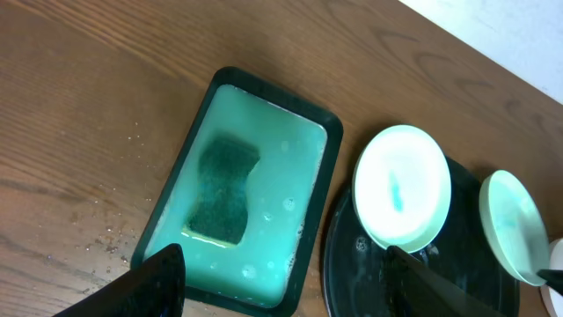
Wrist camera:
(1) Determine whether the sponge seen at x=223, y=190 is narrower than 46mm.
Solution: no
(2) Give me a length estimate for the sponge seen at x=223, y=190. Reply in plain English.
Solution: The maximum extent of the sponge seen at x=223, y=190 is roughly 0.128m.
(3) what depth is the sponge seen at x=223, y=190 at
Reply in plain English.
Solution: The distance between the lens and the sponge seen at x=223, y=190 is 0.354m.
